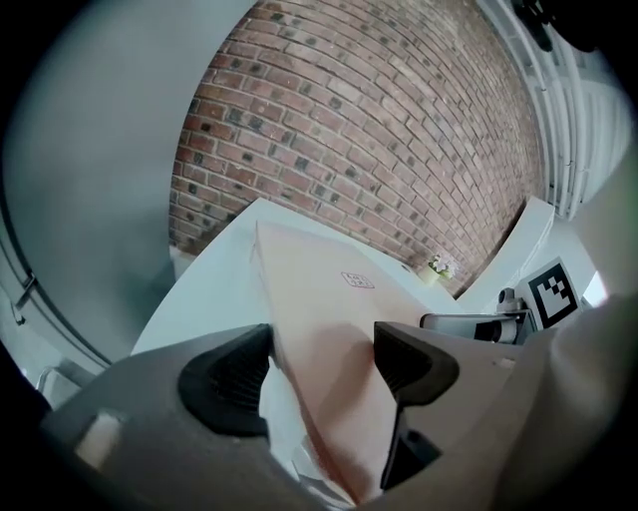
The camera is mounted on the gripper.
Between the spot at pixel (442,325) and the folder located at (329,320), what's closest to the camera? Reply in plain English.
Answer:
Of the spot at pixel (442,325) and the folder located at (329,320), the camera is closer to the folder located at (329,320).
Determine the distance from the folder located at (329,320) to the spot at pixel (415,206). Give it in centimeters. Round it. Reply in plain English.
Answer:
The 3D distance between the folder located at (329,320) and the spot at pixel (415,206) comes to 71 cm.
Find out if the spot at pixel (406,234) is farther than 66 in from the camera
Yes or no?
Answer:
no
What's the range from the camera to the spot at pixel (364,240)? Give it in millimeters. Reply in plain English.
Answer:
From the lens, the spot at pixel (364,240) is about 673 mm away.
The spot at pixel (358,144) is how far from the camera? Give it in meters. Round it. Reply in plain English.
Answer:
The spot at pixel (358,144) sits 0.45 m from the camera.
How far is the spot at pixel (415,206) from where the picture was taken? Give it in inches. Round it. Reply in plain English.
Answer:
The spot at pixel (415,206) has a depth from the camera of 24 in.
